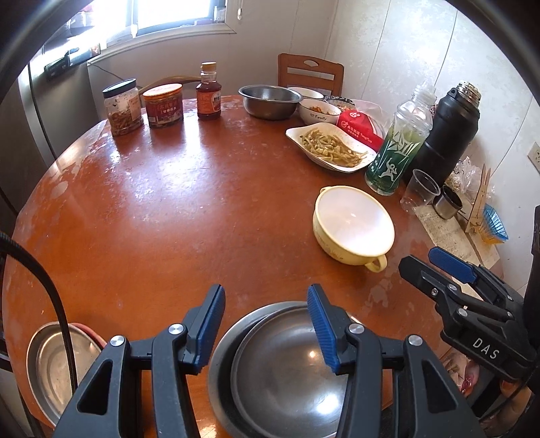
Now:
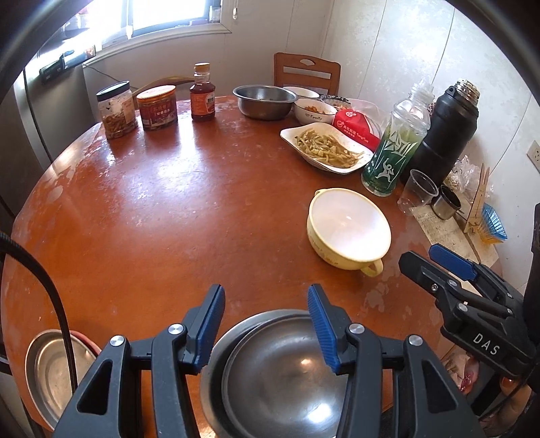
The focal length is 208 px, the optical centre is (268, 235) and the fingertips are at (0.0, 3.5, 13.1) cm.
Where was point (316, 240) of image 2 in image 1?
[322, 235]
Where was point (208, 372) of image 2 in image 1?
[216, 363]
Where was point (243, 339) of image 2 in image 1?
[252, 330]
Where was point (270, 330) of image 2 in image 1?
[278, 321]
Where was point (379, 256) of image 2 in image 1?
[383, 252]
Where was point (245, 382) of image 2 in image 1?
[253, 373]
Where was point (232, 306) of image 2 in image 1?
[239, 300]
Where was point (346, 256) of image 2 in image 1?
[352, 250]
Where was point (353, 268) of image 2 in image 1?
[358, 263]
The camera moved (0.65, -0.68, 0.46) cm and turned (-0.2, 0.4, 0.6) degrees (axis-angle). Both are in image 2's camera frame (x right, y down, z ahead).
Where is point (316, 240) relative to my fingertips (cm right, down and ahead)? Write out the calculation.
Same point in image 1: (322, 235)
Lens distortion: small
Corrected for the turn = (322, 235) rotated by (0.2, -0.4, -0.6) degrees = (320, 234)
Shift in y = 234 − 240 = -6 px, too small to triangulate
Depth by eye ≈ 22.8 cm
Right of the camera = (x − centre x) × depth / focal length = (316 − 268) × 22.8 / 208 = 5.3 cm
Down from the camera = (y − centre y) × depth / focal length = (240 − 235) × 22.8 / 208 = 0.5 cm
Offset = (right, down, depth) − fingertips = (5.3, 0.5, 22.8) − (0.0, 3.5, 13.1) = (5.3, -3.0, 9.7) cm
Would closing now pinch that exact spot? no
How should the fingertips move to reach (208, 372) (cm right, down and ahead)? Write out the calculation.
Same point in image 1: (216, 363)
Lens distortion: too large to triangulate
Depth by eye ≈ 13.6 cm
Right of the camera ≈ -4.9 cm
Down from the camera ≈ 11.1 cm
Offset = (right, down, depth) − fingertips = (-4.9, 11.1, 13.6) − (0.0, 3.5, 13.1) = (-4.9, 7.6, 0.5) cm
Would closing now pinch that exact spot? no
